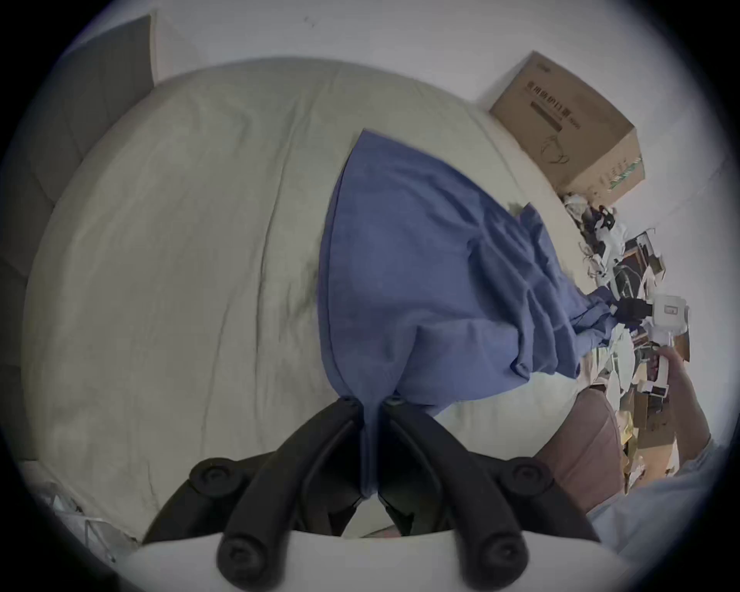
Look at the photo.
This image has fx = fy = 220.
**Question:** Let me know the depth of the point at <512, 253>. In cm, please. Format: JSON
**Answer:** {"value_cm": 27.7}

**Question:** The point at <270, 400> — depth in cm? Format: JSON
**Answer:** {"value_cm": 13.8}

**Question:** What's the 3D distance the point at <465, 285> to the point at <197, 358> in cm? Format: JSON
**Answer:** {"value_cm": 26.9}

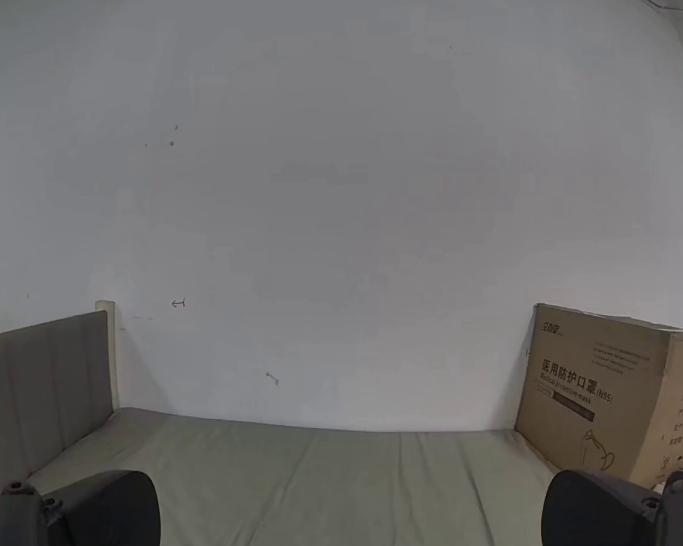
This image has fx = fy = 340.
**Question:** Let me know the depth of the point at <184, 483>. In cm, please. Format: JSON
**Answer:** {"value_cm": 66.3}

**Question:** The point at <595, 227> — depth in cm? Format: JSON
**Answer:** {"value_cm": 113.5}

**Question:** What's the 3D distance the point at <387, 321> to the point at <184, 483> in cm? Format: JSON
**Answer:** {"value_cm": 76.7}

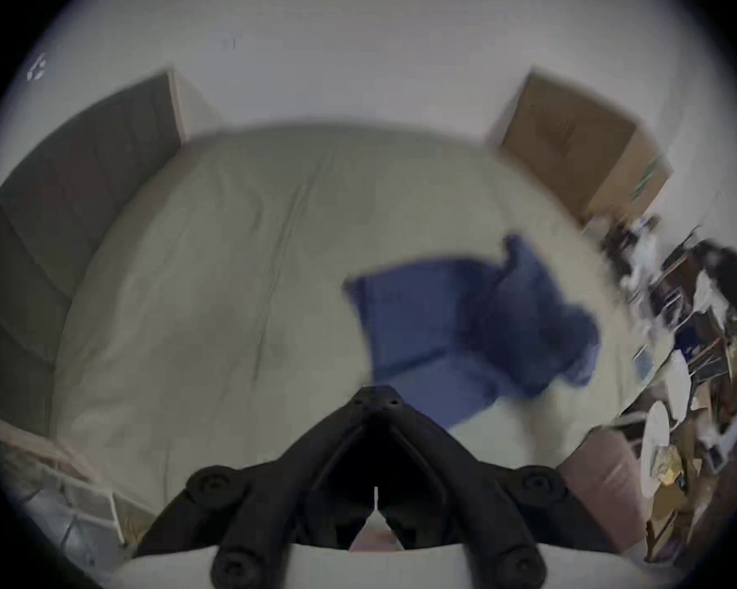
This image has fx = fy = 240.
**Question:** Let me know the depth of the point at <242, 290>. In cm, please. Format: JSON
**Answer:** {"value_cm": 30.6}

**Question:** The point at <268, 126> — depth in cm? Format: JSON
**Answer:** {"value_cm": 68.9}

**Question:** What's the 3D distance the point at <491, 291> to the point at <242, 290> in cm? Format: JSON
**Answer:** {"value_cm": 37.7}

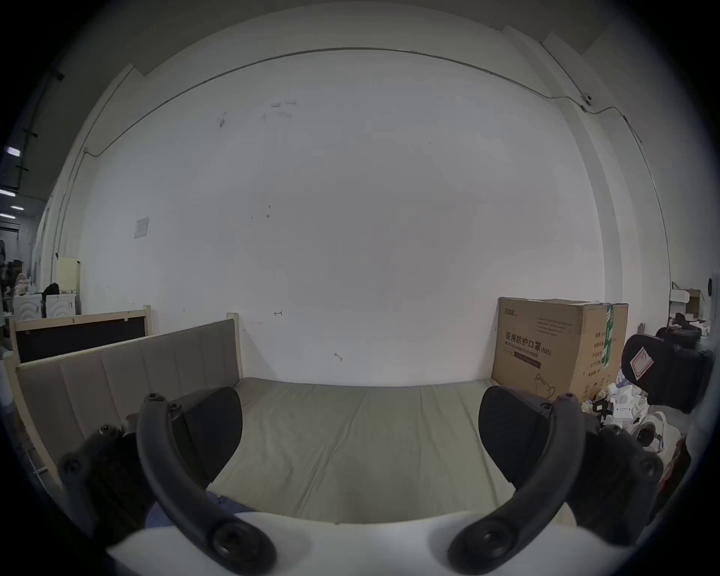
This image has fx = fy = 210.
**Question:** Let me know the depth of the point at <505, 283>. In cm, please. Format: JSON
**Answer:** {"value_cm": 107.3}

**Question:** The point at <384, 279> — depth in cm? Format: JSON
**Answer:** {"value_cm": 108.6}

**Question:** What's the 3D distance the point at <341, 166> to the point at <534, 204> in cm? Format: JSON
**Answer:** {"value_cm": 129.5}

